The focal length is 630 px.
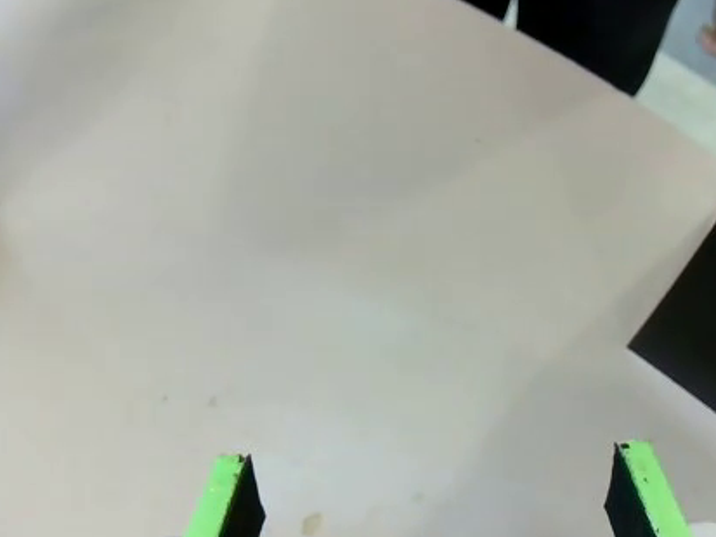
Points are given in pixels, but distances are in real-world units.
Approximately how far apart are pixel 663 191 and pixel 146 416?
31.0 centimetres

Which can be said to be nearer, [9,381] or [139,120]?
[9,381]

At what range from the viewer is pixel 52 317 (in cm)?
33.6

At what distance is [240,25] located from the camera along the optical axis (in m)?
0.436

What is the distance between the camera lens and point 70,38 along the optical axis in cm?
45.9

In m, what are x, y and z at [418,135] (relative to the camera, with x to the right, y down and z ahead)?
(0.035, -0.079, 0.368)

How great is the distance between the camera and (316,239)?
34.1cm

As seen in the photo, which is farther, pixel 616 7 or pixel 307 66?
pixel 616 7

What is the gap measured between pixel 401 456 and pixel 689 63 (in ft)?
5.781

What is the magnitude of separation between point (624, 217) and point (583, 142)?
5.5cm

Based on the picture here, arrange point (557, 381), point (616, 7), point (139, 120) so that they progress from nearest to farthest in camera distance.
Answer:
point (557, 381)
point (139, 120)
point (616, 7)

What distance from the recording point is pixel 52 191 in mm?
381

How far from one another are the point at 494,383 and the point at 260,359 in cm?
11.6

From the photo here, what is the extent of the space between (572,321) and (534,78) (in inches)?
6.66

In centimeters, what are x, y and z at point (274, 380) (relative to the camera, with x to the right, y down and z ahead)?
(-4.1, 5.5, 30.6)

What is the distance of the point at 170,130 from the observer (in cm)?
39.2

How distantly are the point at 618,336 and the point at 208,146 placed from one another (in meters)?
0.263

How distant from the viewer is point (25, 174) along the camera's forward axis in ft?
1.288

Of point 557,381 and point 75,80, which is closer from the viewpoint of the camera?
point 557,381

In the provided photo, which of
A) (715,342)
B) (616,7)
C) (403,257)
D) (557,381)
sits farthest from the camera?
(616,7)

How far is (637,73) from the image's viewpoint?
618 mm

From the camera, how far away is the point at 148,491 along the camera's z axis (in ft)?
0.935

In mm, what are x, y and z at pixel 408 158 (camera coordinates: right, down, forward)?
(29, -64, 361)
